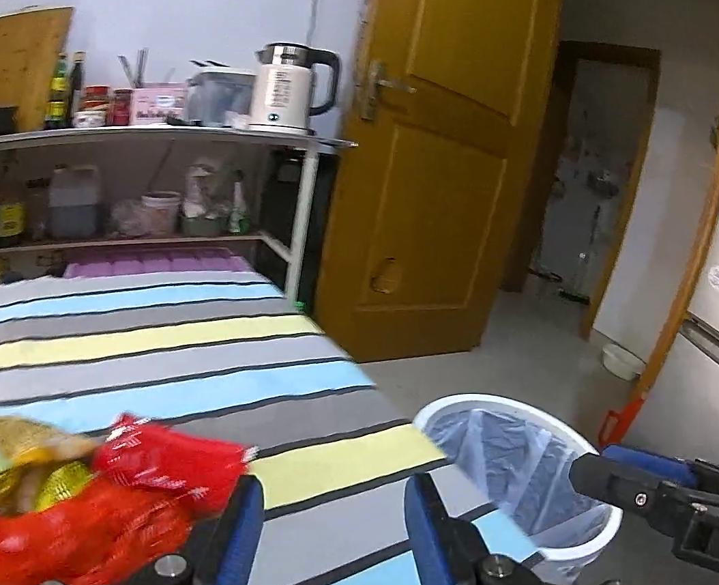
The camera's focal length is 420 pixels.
Q1. How far is the striped table @ x=120, y=358 away from the yellow door @ x=447, y=167, in metres? Return JSON.
A1. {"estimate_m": 1.21}

Q2. Estimate the distance from the camera to the yellow door @ x=447, y=167. Use metres. Return JSON.
A2. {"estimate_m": 1.32}

Q3. Measure the kettle @ x=290, y=89 to the point at x=641, y=173, straight line. Use metres. Return JSON.
A3. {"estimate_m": 2.14}

Q4. whether the striped table @ x=120, y=358 is farther from the viewer than the kettle @ x=290, y=89
Return JSON.
A4. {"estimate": false}

